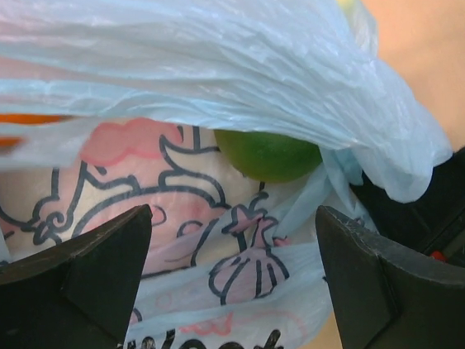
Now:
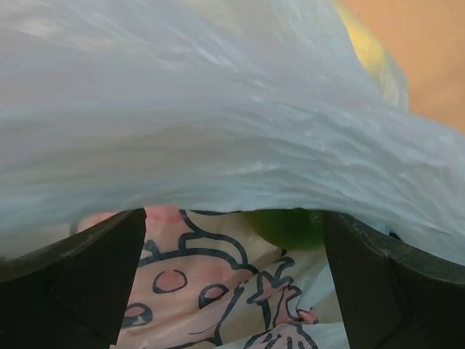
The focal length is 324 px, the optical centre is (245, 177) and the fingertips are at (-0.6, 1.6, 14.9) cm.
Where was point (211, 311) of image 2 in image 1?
[186, 238]
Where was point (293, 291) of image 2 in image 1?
[269, 222]
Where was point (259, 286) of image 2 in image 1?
[234, 217]
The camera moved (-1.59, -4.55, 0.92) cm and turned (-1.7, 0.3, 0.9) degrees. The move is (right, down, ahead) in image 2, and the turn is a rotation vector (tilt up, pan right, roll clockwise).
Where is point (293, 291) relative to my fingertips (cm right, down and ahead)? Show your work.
Same point in image 1: (269, 222)
Lens distortion: small
Without the rotation = (269, 222) rotated by (1.7, -0.3, -0.9) degrees = (268, 212)
Shift in y = 212 - 291 = -79 px
Pixels from centre = 212 - 177 = 35 px
Depth = (focal length * move down - pixels from centre * move ahead) / shift = (324 * (-4.55) - 35 * 0.92) / (-79) = (-1474.2 - 32.2) / (-79) = -1506.4 / (-79) = 19.1 cm
Right of the camera = (x - centre x) * depth / focal length = (293 - 245) * 19.1 / 324 = 2.8 cm
Down from the camera = (y - centre y) * depth / focal length = (291 - 177) * 19.1 / 324 = 6.7 cm
Offset = (right, down, depth) - fingertips = (2.8, 6.7, 19.1) - (-0.6, 1.6, 14.9) = (3.4, 5.1, 4.2) cm
If I closed now, would that point be between the fingertips? no
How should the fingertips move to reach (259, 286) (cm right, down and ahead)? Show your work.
Same point in image 1: (234, 217)
Lens distortion: small
Without the rotation = (234, 217) rotated by (1.7, -0.3, -0.9) degrees = (233, 207)
Shift in y = 207 - 286 = -79 px
Pixels from centre = 207 - 177 = 30 px
Depth = (focal length * move down - pixels from centre * move ahead) / shift = (324 * (-4.55) - 30 * 0.92) / (-79) = (-1474.2 - 27.6) / (-79) = -1501.8 / (-79) = 19.0 cm
Right of the camera = (x - centre x) * depth / focal length = (259 - 245) * 19.0 / 324 = 0.8 cm
Down from the camera = (y - centre y) * depth / focal length = (286 - 177) * 19.0 / 324 = 6.4 cm
Offset = (right, down, depth) - fingertips = (0.8, 6.4, 19.0) - (-0.6, 1.6, 14.9) = (1.4, 4.8, 4.1) cm
If I closed now, would that point be between the fingertips? no
